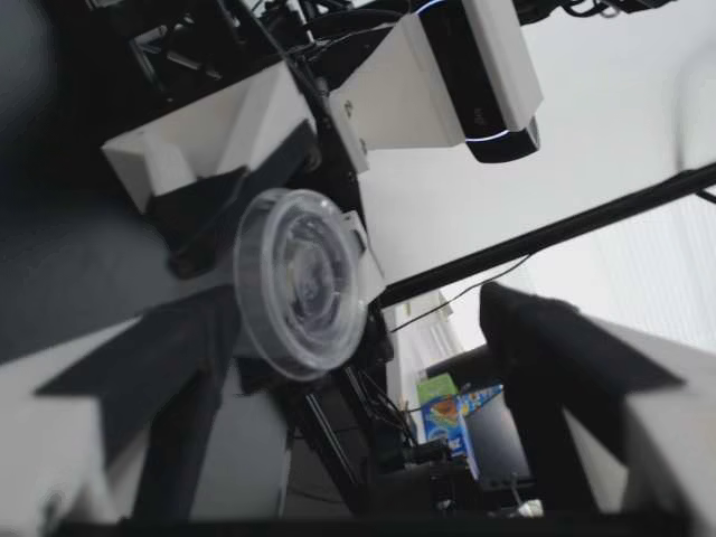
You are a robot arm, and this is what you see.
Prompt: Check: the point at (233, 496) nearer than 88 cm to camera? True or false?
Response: True

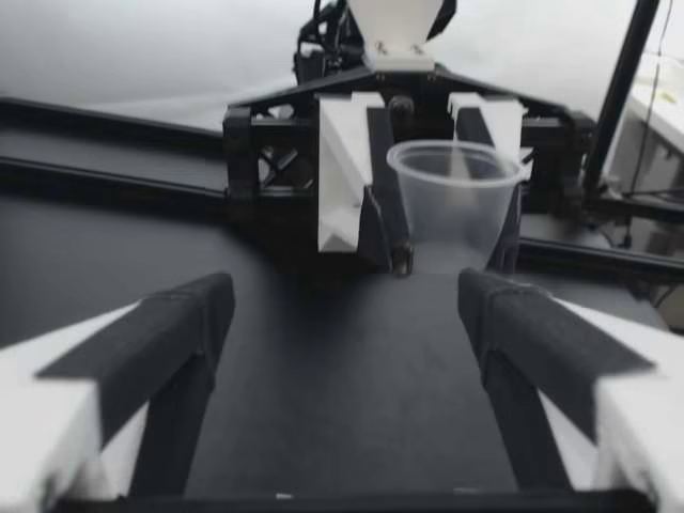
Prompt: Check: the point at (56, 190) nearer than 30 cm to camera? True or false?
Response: False

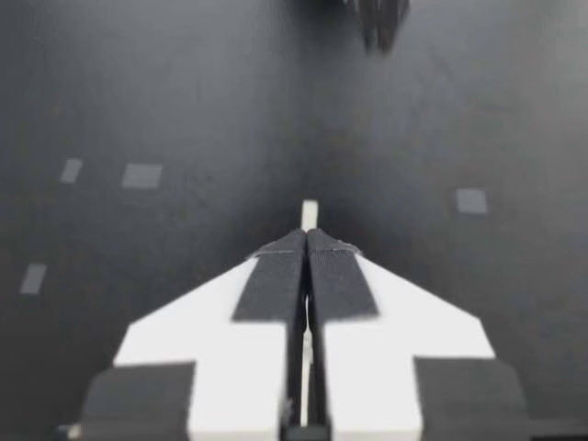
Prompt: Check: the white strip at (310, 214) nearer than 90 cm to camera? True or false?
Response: True

